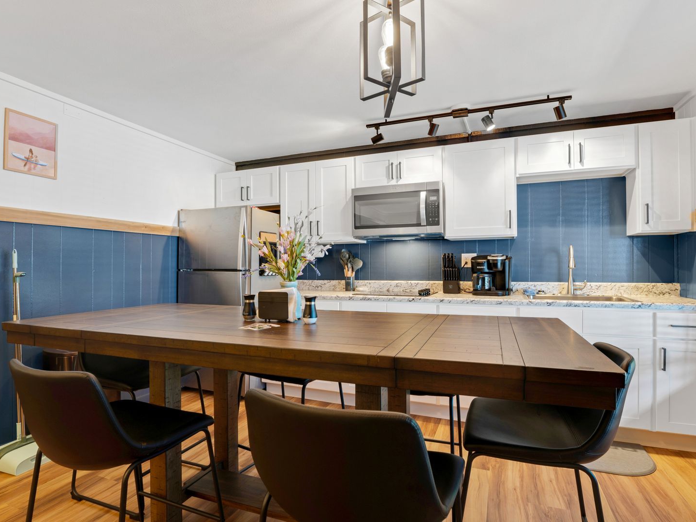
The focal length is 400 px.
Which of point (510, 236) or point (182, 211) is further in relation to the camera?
point (182, 211)

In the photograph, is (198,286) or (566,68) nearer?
(566,68)

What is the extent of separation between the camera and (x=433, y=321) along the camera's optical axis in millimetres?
1688

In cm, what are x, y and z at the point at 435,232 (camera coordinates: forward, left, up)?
(334, -74, 24)

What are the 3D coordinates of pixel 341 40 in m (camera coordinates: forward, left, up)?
(2.12, 0.03, 1.18)

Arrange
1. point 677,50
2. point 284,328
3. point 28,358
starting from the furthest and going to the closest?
point 28,358 > point 677,50 > point 284,328

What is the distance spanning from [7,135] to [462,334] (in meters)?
2.96

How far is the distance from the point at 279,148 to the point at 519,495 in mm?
3407

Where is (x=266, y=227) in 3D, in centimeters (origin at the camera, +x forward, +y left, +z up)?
(383, 79, 32)

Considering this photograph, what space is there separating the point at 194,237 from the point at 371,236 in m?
1.67

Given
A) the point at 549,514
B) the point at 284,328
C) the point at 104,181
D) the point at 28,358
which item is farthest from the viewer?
the point at 104,181

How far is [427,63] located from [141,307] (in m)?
2.19

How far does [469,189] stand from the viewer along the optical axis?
3299 millimetres

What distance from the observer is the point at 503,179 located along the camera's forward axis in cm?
320

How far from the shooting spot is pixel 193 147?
156 inches

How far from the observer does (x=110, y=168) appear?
10.4 ft

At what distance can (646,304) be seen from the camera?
2.51 meters

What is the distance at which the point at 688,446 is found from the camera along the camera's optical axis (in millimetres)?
2492

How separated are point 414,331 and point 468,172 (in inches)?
87.9

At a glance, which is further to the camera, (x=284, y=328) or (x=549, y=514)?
(x=549, y=514)

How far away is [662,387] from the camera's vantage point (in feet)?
8.16

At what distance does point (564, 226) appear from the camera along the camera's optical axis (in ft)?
10.9

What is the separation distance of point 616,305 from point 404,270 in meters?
1.75
